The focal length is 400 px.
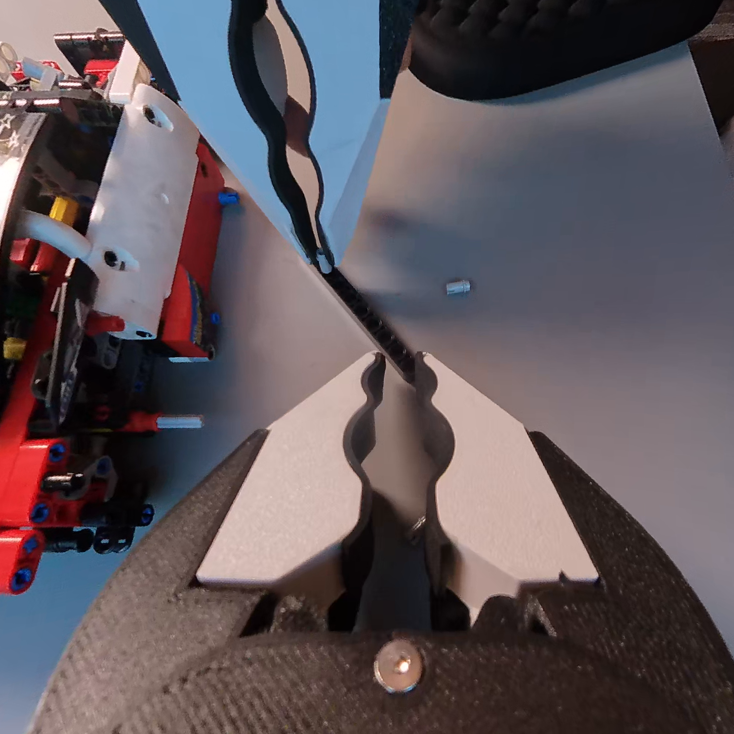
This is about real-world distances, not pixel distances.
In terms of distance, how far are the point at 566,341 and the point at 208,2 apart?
15.4cm

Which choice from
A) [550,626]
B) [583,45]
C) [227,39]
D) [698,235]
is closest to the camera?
[550,626]

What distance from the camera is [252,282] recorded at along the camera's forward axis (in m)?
0.187

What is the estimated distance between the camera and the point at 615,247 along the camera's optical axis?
17.3cm

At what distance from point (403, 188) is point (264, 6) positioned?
8.7 centimetres

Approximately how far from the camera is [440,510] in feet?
0.239

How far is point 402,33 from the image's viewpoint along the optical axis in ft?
0.350

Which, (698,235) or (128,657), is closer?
(128,657)

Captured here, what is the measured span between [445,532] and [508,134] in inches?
8.20

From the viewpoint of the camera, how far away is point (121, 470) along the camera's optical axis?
160 mm

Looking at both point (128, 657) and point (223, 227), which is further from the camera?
point (223, 227)

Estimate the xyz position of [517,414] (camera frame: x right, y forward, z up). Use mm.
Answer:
(60, 150, -19)

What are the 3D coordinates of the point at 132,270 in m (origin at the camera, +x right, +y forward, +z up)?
(-0.079, 0.148, 0.032)

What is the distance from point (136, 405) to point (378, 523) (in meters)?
0.104

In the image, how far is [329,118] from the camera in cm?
12.3

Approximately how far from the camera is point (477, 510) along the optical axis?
7.2 centimetres

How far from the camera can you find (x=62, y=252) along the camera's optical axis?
0.445 feet

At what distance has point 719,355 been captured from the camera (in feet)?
0.488

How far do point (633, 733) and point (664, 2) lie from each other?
0.305 meters

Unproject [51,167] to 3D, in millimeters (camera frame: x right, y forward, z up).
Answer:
(-119, 172, 76)

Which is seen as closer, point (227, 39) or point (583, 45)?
point (227, 39)

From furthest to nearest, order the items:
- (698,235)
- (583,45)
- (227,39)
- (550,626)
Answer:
(583,45) → (698,235) → (227,39) → (550,626)
